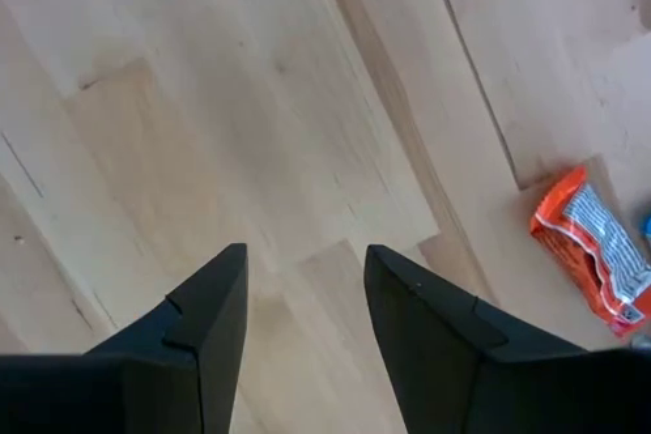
Relative to the jaws, the side-to-side position of the orange candy is 14.0 centimetres to the right.
The axial distance from the jaws to the orange candy is 8.3 centimetres.
